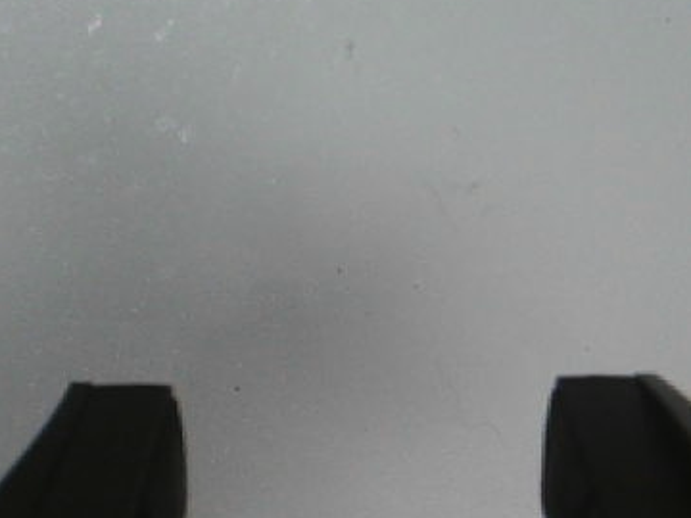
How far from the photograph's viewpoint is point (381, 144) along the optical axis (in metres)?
0.31

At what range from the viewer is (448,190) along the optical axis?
0.31m

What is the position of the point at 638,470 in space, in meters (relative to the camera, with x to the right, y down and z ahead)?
(0.030, 0.021, 0.098)

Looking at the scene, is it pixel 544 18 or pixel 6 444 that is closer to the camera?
pixel 6 444

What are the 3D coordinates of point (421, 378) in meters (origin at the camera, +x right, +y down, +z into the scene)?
(0.024, 0.037, 0.298)

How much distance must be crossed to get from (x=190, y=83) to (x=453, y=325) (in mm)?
117

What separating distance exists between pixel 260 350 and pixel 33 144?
0.326 feet

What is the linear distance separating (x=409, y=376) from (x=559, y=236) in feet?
0.22

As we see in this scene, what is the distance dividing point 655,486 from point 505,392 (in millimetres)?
204

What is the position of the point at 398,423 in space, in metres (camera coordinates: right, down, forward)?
(0.016, 0.050, 0.296)

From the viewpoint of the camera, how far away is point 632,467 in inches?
3.88

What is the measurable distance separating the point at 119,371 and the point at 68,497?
0.687ft

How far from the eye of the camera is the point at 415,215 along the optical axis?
30.6 cm

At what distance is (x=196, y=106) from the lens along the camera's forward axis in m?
0.31

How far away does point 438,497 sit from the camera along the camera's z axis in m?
0.29

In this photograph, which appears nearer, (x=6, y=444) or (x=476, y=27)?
(x=6, y=444)

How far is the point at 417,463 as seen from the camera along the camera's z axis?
294 mm

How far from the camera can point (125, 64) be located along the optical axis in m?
0.31

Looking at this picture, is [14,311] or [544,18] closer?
[14,311]

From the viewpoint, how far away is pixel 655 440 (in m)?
0.10

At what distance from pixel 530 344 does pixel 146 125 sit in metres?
0.14
